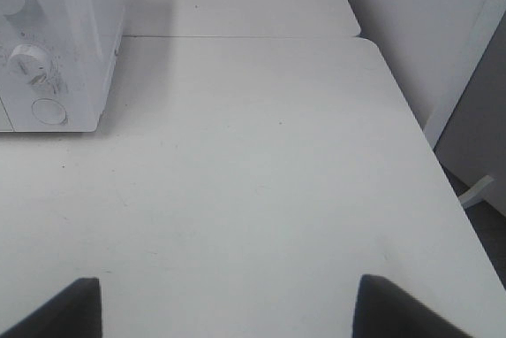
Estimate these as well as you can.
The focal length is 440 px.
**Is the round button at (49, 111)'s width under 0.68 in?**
No

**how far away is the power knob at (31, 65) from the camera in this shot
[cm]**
43 cm

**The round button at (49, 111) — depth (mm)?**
489 mm

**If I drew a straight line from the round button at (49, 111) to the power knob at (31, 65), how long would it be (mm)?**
69 mm

